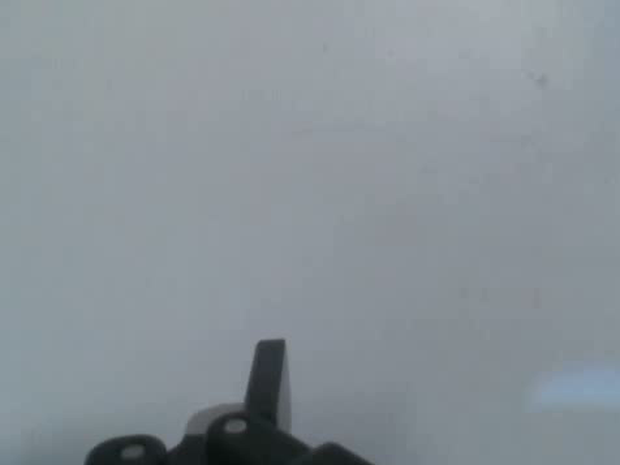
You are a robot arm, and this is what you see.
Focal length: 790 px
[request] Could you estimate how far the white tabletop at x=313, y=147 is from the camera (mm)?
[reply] It's roughly 323 mm from the lens.
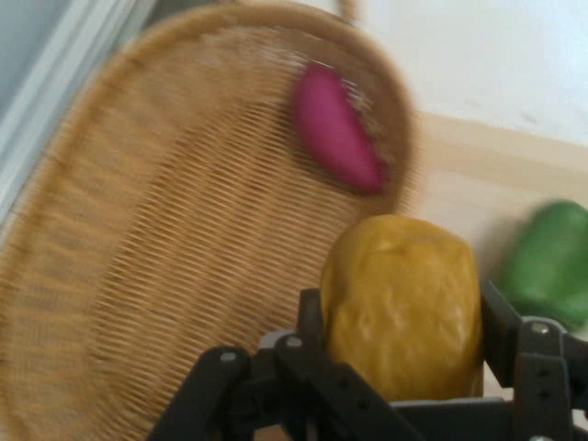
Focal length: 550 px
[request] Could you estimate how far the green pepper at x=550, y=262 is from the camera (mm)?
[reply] It's roughly 346 mm from the lens.
